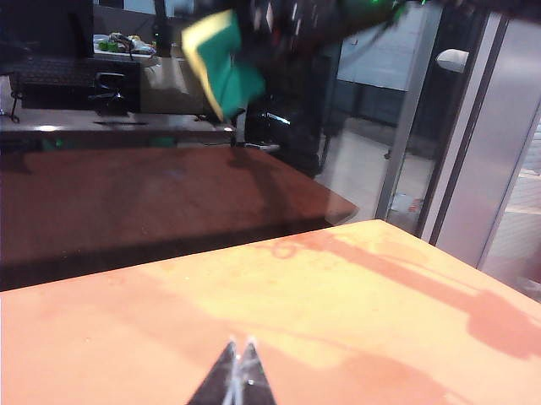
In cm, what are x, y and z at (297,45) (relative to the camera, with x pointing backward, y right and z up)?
(-43.4, 2.2, 17.8)

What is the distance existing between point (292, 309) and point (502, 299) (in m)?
0.32

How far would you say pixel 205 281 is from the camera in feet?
1.64

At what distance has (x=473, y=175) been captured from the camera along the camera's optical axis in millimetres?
911

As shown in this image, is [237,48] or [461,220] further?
[461,220]

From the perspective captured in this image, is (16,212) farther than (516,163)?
No

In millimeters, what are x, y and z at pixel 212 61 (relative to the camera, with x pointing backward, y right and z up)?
(-467, -79, 173)

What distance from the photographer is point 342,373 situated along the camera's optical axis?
0.39 metres

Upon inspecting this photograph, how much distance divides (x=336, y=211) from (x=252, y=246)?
0.26m

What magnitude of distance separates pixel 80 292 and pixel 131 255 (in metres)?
0.10

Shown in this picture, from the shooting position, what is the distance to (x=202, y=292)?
1.566 ft

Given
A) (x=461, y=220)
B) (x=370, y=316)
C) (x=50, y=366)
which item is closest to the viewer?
(x=50, y=366)

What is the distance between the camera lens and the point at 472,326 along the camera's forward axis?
19.32 inches

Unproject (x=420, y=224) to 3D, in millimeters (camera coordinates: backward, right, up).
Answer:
(-838, 311, -47)

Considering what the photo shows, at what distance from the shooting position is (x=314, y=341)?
425 millimetres

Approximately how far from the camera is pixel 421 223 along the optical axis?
0.83m

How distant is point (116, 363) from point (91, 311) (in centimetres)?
8.4

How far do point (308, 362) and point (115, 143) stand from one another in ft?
2.71

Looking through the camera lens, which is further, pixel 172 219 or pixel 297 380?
pixel 172 219

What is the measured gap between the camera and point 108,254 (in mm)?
536

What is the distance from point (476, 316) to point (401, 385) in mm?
190

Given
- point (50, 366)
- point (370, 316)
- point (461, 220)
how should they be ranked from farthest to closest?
point (461, 220) → point (370, 316) → point (50, 366)

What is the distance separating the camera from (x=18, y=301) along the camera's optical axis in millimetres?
419
